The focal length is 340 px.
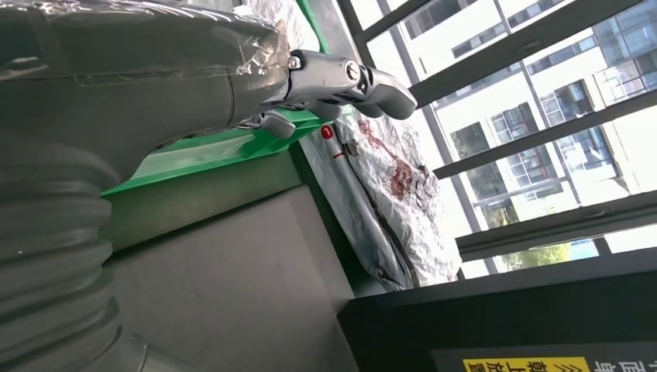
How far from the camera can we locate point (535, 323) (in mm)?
272

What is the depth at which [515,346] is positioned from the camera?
28.4cm

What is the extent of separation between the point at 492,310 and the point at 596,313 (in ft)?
0.240

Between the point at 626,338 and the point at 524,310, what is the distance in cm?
6.5

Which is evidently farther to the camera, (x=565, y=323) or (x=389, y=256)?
(x=389, y=256)

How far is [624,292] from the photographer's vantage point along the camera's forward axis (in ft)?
0.780

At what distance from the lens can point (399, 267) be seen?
1.577ft

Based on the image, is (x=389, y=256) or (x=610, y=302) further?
(x=389, y=256)

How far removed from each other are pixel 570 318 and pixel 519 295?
0.124 feet

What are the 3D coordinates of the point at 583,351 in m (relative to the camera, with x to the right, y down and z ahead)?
(0.198, 0.129, 0.258)

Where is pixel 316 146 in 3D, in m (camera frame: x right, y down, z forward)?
(-0.019, -0.056, 0.470)

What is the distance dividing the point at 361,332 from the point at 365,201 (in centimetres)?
17.9

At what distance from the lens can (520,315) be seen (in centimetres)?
27.7

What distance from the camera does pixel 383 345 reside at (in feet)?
1.168

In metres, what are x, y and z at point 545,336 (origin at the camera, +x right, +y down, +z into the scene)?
(0.176, 0.123, 0.270)

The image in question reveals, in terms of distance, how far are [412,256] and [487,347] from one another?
193 millimetres

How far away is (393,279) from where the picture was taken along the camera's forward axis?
1.592 feet

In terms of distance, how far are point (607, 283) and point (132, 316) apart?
13.18 inches

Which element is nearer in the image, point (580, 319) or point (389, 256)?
point (580, 319)

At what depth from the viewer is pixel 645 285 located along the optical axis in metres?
0.231

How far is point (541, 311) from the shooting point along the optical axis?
0.268 meters
